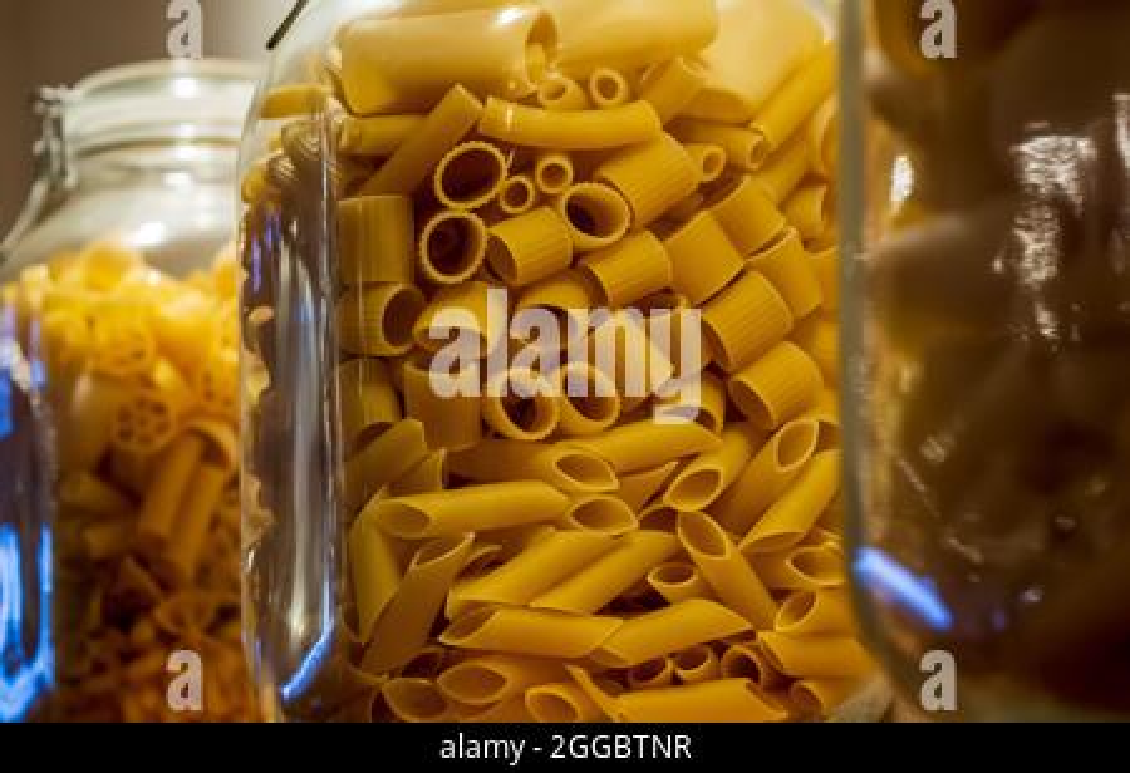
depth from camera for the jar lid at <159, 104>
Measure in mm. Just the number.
1340
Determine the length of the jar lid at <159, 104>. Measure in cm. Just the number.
9.5
